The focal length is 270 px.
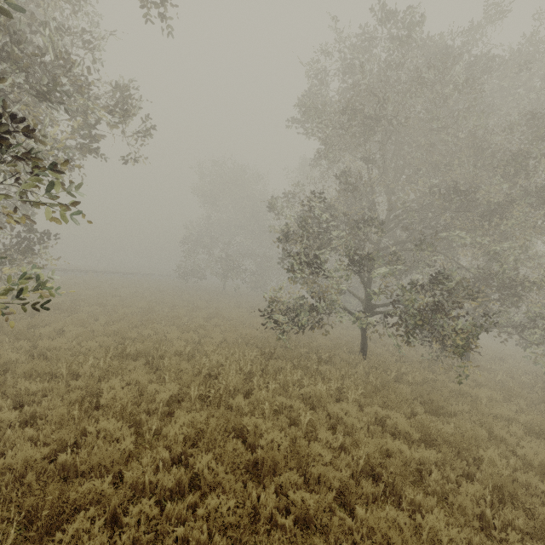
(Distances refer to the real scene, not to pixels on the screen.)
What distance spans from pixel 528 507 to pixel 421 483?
166cm

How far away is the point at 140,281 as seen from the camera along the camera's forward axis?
35000mm

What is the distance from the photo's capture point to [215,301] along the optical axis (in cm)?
2630

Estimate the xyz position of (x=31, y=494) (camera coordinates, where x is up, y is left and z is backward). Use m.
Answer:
(-3.04, 3.31, -3.73)

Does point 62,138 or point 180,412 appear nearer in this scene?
point 62,138

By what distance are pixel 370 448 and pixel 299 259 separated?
19.8 feet

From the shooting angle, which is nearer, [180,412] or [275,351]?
[180,412]

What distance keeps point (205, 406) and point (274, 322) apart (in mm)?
5613

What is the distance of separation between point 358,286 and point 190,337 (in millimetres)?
18693

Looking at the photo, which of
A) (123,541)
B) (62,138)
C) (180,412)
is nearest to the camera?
(123,541)

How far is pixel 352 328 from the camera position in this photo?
20.0 metres

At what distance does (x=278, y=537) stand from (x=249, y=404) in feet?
11.0

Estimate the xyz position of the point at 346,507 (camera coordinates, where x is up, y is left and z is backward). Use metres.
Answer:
(-3.97, -1.25, -4.61)

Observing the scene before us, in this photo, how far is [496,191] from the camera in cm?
959

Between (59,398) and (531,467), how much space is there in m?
10.6

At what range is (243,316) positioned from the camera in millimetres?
20000

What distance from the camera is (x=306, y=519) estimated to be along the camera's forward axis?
162 inches

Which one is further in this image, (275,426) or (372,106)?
(372,106)

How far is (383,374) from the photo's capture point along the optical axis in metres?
10.5

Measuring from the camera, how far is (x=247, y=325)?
1550 cm

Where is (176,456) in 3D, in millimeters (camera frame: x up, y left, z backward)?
(-3330, 1739, -4945)

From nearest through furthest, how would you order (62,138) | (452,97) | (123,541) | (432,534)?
(123,541)
(432,534)
(62,138)
(452,97)

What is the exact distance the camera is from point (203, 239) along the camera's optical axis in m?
34.2
